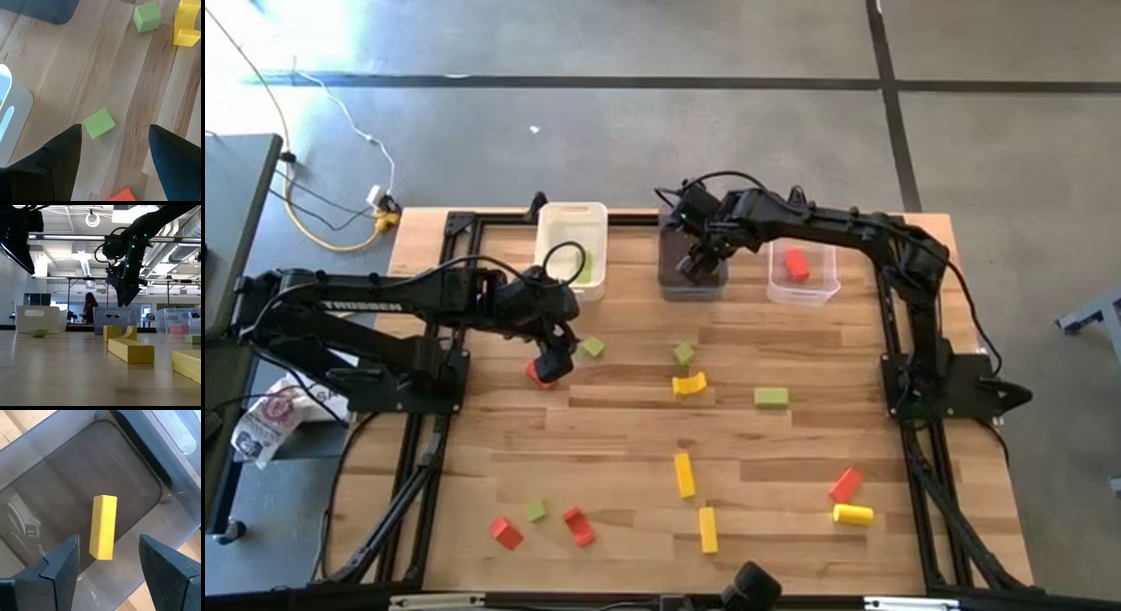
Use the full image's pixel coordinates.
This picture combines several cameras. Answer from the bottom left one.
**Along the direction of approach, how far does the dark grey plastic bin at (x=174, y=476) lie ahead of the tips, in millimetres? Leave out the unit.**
103

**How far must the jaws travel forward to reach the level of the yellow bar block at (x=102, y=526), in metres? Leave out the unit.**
0.059

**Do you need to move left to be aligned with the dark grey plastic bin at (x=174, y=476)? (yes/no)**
no

